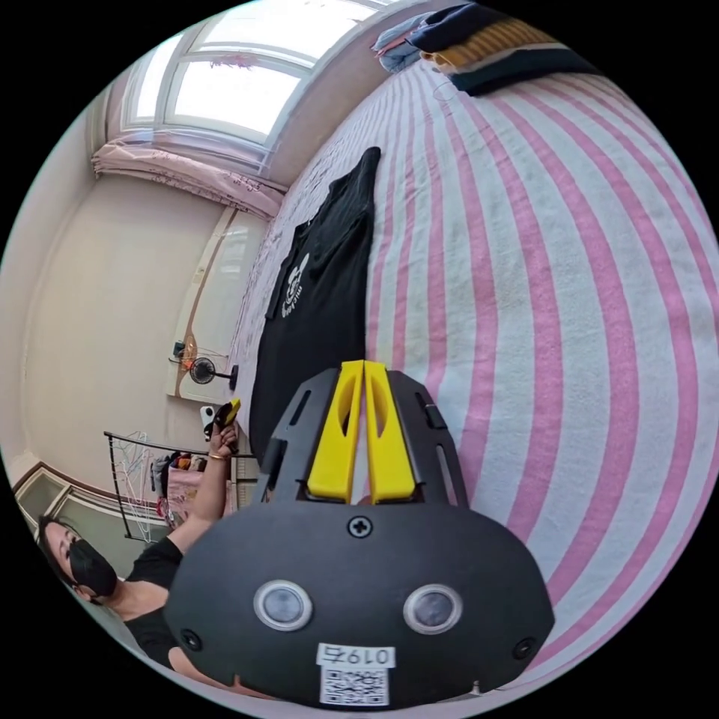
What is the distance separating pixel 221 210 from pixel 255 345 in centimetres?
211.9

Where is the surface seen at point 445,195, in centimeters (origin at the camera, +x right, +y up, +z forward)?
(8.2, 16.6, 15.7)

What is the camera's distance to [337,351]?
25.3 cm

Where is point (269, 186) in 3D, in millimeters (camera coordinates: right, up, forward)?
(-987, 1906, 1653)

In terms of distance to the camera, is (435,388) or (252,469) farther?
(252,469)

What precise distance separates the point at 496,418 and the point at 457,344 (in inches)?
2.16

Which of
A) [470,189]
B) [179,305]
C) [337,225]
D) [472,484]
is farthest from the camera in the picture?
[179,305]

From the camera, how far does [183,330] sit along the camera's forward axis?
1.55 metres

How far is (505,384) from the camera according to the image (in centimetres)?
10.1

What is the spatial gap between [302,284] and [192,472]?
1912 mm

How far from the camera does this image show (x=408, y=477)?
0.06 meters

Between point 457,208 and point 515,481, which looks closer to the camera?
point 515,481

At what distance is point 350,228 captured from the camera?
28.6cm

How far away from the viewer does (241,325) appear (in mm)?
1613

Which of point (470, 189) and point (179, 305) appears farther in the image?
point (179, 305)

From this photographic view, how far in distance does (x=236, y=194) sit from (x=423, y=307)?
2.56 m

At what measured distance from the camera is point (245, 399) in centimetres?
91.2

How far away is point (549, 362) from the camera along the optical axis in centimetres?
8.2

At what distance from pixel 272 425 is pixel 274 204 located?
7.808ft

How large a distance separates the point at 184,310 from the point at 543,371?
7.776ft

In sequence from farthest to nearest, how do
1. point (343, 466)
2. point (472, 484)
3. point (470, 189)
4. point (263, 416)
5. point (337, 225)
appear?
point (263, 416) > point (337, 225) > point (470, 189) > point (472, 484) > point (343, 466)

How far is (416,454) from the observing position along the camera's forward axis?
6.9 cm

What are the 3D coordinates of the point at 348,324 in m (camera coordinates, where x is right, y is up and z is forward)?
(-0.015, 0.046, 0.241)
